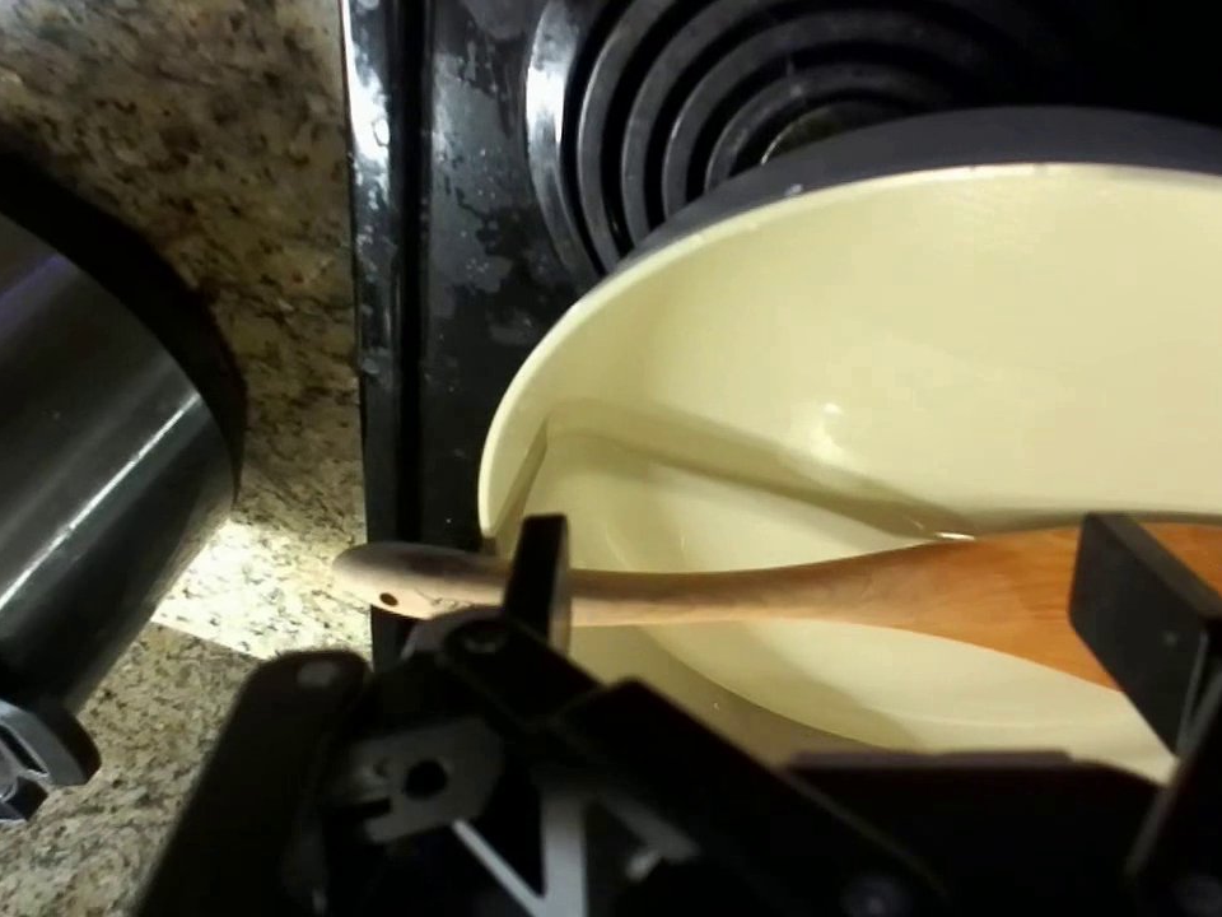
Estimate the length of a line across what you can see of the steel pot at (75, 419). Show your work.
Physical size ≈ 26.7 cm
Opposite edges: (38, 175), (38, 801)
Size in pixels = 801 − 175 = 626 px
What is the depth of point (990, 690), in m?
0.352
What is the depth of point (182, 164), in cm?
37.3
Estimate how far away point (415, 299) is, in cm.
32.1
